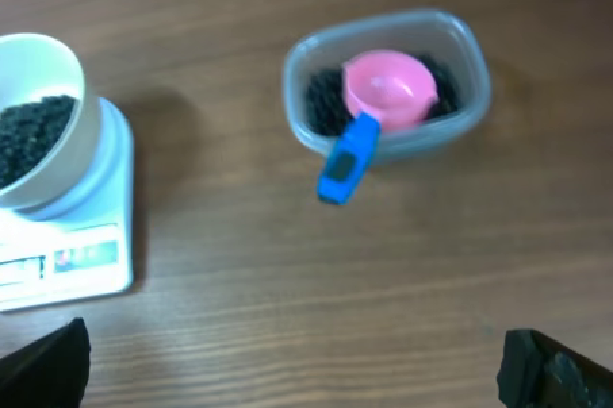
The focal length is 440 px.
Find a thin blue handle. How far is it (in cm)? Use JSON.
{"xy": [349, 160], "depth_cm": 31.3}
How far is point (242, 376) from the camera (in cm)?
35.9
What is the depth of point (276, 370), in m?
0.36
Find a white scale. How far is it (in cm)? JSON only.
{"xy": [54, 247], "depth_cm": 40.7}
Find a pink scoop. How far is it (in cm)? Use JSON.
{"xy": [391, 89], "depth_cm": 38.3}
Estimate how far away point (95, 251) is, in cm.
40.0
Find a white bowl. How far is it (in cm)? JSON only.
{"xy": [22, 68], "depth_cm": 42.5}
